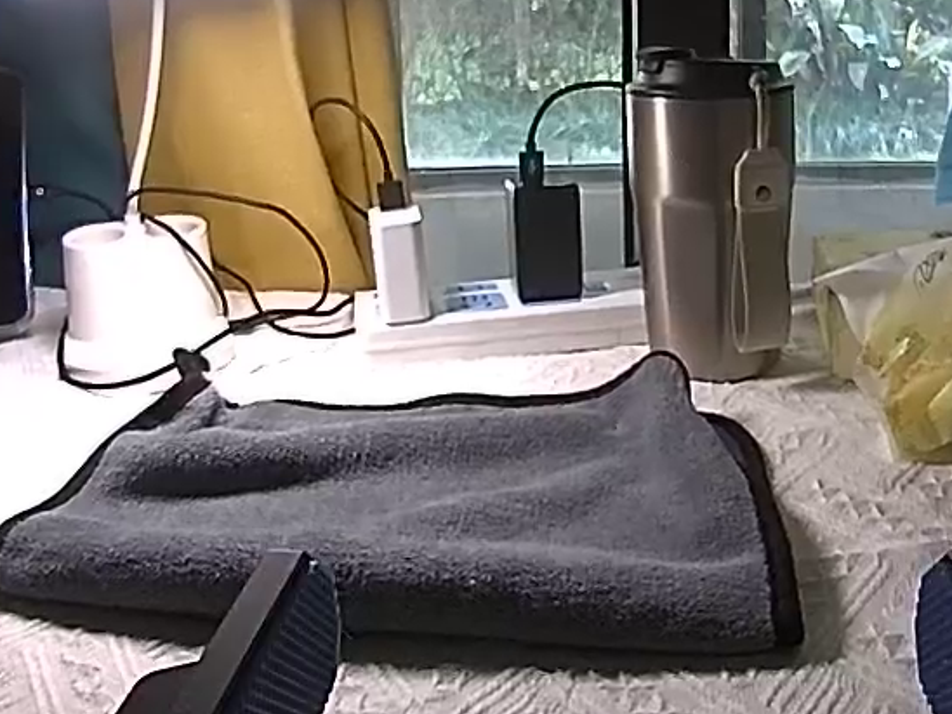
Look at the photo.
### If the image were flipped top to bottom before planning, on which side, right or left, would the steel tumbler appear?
right

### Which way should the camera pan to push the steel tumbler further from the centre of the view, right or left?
left

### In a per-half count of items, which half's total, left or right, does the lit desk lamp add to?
left

